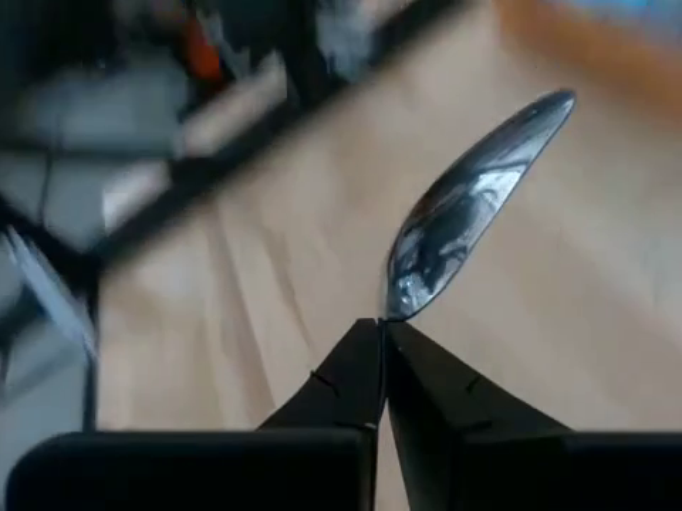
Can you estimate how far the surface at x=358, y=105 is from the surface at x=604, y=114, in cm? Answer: 23.6 cm
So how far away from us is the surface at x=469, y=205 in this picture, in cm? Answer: 10.4 cm
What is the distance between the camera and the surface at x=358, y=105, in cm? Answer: 48.5 cm
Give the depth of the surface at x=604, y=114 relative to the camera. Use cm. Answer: 33.4 cm
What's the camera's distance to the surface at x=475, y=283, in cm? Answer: 31.0 cm
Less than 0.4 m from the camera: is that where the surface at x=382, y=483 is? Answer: yes
